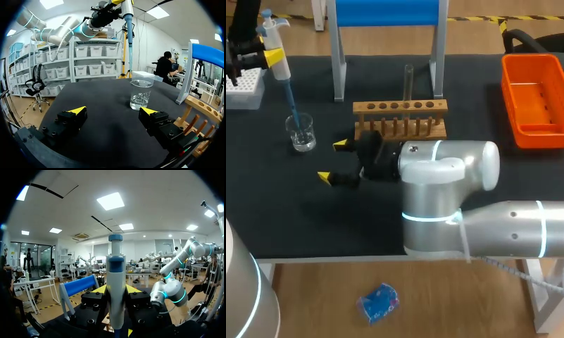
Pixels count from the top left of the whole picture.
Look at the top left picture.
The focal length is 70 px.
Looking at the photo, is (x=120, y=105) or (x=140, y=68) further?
(x=140, y=68)

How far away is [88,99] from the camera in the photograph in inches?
10.27

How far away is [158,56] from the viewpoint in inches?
105.55

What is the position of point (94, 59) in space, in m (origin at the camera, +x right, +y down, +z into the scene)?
(-0.505, -0.584, 1.882)

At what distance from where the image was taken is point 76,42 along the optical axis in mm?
1385

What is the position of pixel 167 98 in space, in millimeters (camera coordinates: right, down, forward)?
(238, 74, 256)

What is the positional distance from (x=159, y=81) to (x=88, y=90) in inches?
19.56

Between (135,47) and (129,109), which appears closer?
(129,109)

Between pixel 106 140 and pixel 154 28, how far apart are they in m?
3.72

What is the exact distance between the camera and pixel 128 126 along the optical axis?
0.486 feet

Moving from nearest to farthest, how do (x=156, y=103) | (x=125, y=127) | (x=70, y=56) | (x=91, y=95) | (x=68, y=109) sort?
(x=125, y=127)
(x=68, y=109)
(x=156, y=103)
(x=91, y=95)
(x=70, y=56)

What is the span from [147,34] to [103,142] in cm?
322.9

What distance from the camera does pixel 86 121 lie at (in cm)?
15.6

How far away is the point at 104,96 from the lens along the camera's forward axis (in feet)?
0.95

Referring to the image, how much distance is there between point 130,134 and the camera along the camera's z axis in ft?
0.41

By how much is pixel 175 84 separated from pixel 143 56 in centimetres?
197.1

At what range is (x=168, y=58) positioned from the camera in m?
1.30
